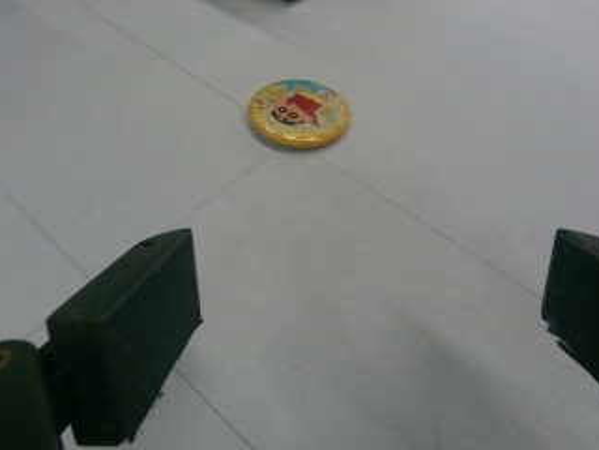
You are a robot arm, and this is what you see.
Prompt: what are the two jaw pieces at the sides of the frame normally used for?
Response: They are normally used to grasp and hold objects.

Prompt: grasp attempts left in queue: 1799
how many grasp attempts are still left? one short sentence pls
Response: There are 1799 grasp attempts left.

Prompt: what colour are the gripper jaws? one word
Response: Black

Prompt: Is pixel (409, 240) at less than 8 cm from the camera? True or false?
Response: False

Prompt: Need to know if pixel (264, 272) is further from the camera than the badge at (300, 113). True or false?
Response: False

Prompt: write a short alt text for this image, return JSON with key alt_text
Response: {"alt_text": "A round badge with a cartoon face lying on a pale tiled floor, seen between two gripper jaws"}

Prompt: What's the camera depth reading for pixel (120, 90)? (Unit: cm) Just the number.
Response: 19.1

Prompt: Pixel (15, 55) or pixel (319, 239), farther from camera?
Response: pixel (15, 55)

